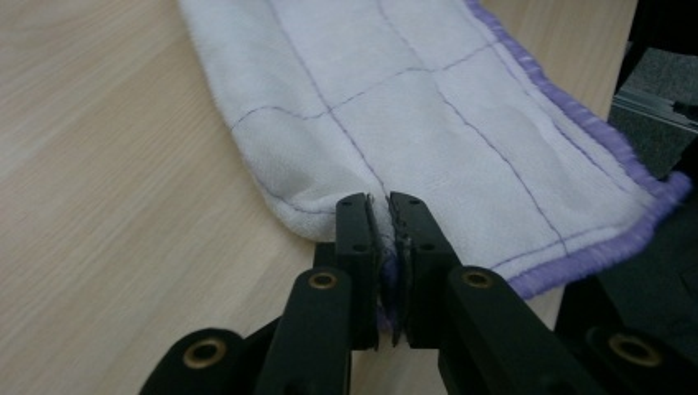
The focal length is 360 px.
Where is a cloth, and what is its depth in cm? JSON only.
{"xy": [384, 96], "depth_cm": 14.7}
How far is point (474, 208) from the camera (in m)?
0.11
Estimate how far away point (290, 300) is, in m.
0.06
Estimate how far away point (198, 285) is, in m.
0.11
